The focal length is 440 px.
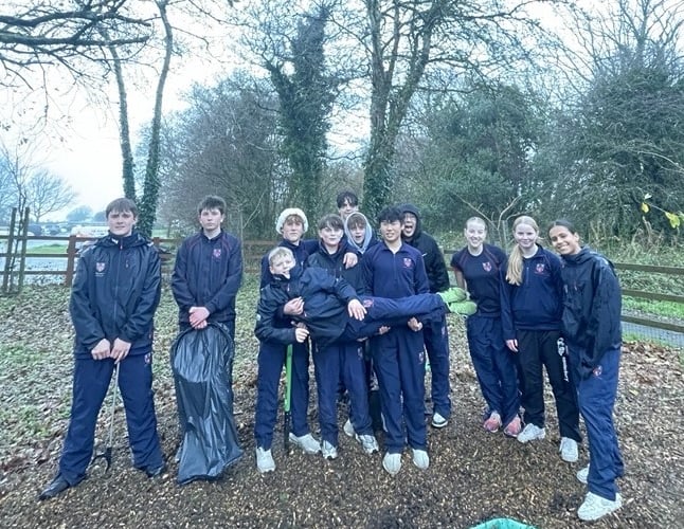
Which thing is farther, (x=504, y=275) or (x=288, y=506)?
(x=504, y=275)

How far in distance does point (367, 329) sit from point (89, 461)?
6.86 ft

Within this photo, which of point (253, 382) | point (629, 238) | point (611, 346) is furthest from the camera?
point (629, 238)

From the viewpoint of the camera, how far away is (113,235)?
9.98 ft

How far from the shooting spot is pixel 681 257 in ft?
33.2

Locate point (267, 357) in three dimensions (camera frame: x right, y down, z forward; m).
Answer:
(-0.51, 0.64, 3.05)

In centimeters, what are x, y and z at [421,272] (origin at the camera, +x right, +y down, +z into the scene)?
(58, 6, 323)

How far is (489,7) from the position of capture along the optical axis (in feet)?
29.5

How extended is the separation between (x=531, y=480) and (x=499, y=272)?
144 cm

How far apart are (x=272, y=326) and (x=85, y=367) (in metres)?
1.25

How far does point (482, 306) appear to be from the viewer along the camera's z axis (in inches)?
135

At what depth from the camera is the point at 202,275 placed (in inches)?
125

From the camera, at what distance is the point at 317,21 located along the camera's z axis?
10.2 m

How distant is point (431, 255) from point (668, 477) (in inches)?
89.8

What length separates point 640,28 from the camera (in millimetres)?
13898

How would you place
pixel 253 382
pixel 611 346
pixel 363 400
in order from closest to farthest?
1. pixel 611 346
2. pixel 363 400
3. pixel 253 382

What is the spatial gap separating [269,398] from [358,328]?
78 centimetres

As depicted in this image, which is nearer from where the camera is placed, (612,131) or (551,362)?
(551,362)

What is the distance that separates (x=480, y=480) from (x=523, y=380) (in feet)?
2.54

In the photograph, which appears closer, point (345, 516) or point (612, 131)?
point (345, 516)

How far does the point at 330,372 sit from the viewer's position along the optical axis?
3.09 m

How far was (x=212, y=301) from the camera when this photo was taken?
10.2 ft

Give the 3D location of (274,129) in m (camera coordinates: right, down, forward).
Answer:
(-2.16, -4.33, 14.21)
